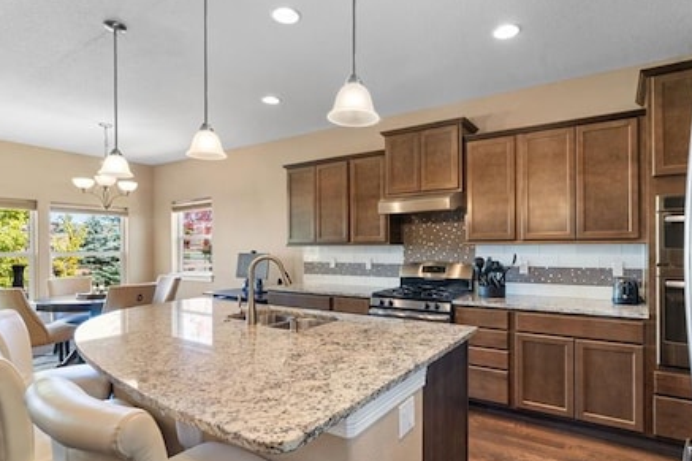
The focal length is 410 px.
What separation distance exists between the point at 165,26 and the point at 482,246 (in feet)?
9.95

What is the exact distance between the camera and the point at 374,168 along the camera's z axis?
4.28 m

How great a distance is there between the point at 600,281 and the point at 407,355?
259 cm

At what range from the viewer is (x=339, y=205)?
4.48 metres

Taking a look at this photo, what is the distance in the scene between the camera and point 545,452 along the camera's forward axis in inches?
97.7

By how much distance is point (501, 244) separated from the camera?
363cm

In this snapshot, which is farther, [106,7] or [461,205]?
[461,205]

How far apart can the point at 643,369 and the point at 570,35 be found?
2.26m

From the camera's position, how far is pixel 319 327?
1980 mm

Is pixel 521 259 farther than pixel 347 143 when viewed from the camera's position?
No

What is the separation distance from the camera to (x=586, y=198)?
302cm

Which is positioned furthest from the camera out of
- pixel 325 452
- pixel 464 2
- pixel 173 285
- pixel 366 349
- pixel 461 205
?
pixel 173 285

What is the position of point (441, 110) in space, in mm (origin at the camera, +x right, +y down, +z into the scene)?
(981, -1214, 4170)

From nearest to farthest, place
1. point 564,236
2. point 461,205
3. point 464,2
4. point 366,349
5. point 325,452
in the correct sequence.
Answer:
1. point 325,452
2. point 366,349
3. point 464,2
4. point 564,236
5. point 461,205

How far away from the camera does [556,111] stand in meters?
3.48

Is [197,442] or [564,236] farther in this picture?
[564,236]

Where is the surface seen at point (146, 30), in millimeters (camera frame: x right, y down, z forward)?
(-1291, -1292, 2808)

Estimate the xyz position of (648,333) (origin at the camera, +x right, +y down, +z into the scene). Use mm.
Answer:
(1956, 668, 2487)

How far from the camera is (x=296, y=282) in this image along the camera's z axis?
5.23m

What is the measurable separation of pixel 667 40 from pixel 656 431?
260cm

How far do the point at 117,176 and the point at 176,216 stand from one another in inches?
141

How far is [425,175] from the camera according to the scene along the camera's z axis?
149 inches

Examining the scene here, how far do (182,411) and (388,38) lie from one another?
8.65 ft
